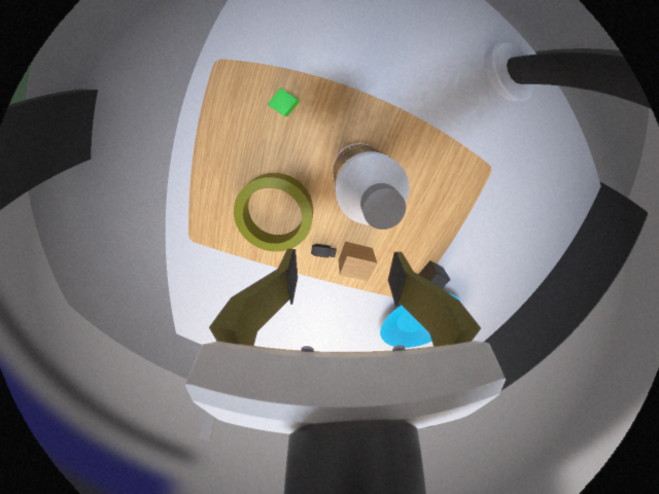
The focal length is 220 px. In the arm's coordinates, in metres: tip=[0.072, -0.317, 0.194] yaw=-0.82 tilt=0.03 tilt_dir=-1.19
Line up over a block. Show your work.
Block: at (356, 261)
Spot straight below the gripper: (336, 191)
Offset right in the image ≈ 0.028 m
Offset up in the image ≈ -0.081 m
Image right, in the arm's axes = (cos(yaw), sin(yaw)) = (cos(-0.82), sin(-0.82)) = (0.682, -0.731)
Image up, in the arm's axes = (-sin(yaw), cos(yaw)) = (0.731, 0.682)
Move = offset right × image right + offset up × image up = 0.028 × (0.682, -0.731) + (-0.081) × (0.731, 0.682) = (-0.040, -0.076) m
Goal = tip + move = (0.072, -0.317) + (-0.040, -0.076) = (0.032, -0.393) m
Distance to move = √((-0.040)² + (-0.076)²) = 0.086 m
Lined up already (within 0.02 m)? 0.086 ≥ 0.02, so no
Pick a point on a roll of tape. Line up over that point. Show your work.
Roll of tape: at (255, 231)
Spot straight below the gripper: (336, 191)
Offset right in the image ≈ -0.107 m
Offset up in the image ≈ -0.050 m
Image right, in the arm's axes = (cos(yaw), sin(yaw)) = (cos(-0.82), sin(-0.82)) = (0.682, -0.731)
Image up, in the arm's axes = (-sin(yaw), cos(yaw)) = (0.731, 0.682)
Move = offset right × image right + offset up × image up = -0.107 × (0.682, -0.731) + (-0.050) × (0.731, 0.682) = (-0.110, 0.044) m
Goal = tip + move = (0.072, -0.317) + (-0.110, 0.044) = (-0.038, -0.273) m
Distance to move = √((-0.110)² + 0.044²) = 0.118 m
Lined up already (within 0.02 m)? 0.118 ≥ 0.02, so no
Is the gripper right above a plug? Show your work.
Plug: at (323, 250)
Spot straight below the gripper: (336, 191)
Offset right in the image ≈ -0.015 m
Offset up in the image ≈ -0.082 m
Image right, in the arm's axes = (cos(yaw), sin(yaw)) = (cos(-0.82), sin(-0.82)) = (0.682, -0.731)
Image up, in the arm's axes = (-sin(yaw), cos(yaw)) = (0.731, 0.682)
Move = offset right × image right + offset up × image up = -0.015 × (0.682, -0.731) + (-0.082) × (0.731, 0.682) = (-0.070, -0.045) m
Goal = tip + move = (0.072, -0.317) + (-0.070, -0.045) = (0.002, -0.362) m
Distance to move = √((-0.070)² + (-0.045)²) = 0.083 m
Lined up (within 0.02 m)? 0.083 ≥ 0.02, so no
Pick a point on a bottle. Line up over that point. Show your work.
Bottle: at (366, 176)
Spot straight below the gripper: (336, 191)
Offset right in the image ≈ 0.017 m
Offset up in the image ≈ 0.049 m
Image right, in the arm's axes = (cos(yaw), sin(yaw)) = (cos(-0.82), sin(-0.82)) = (0.682, -0.731)
Image up, in the arm's axes = (-sin(yaw), cos(yaw)) = (0.731, 0.682)
Move = offset right × image right + offset up × image up = 0.017 × (0.682, -0.731) + 0.049 × (0.731, 0.682) = (0.047, 0.021) m
Goal = tip + move = (0.072, -0.317) + (0.047, 0.021) = (0.119, -0.296) m
Distance to move = √(0.047² + 0.021²) = 0.051 m
Lined up already (within 0.02 m)? 0.051 ≥ 0.02, so no
